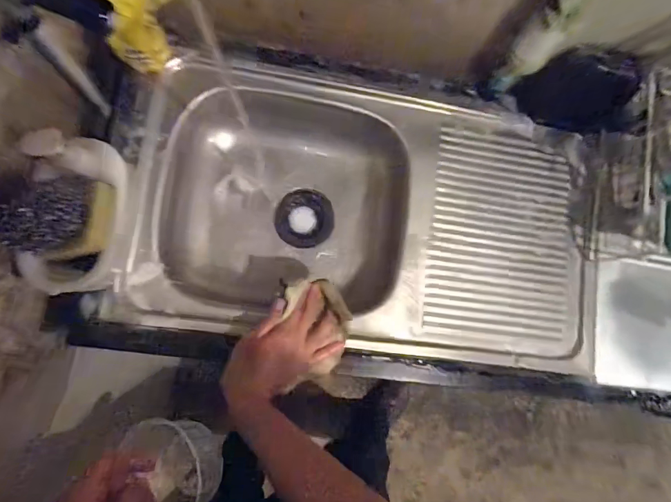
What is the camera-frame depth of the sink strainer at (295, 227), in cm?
71.9
